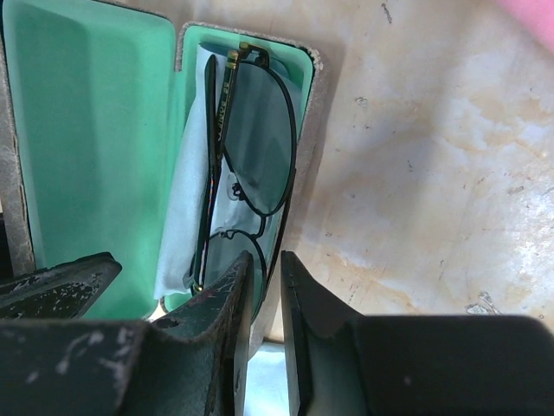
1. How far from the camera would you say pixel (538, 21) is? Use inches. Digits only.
3.5
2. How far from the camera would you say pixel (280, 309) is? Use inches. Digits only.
7.2
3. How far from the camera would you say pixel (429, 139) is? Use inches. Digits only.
4.9
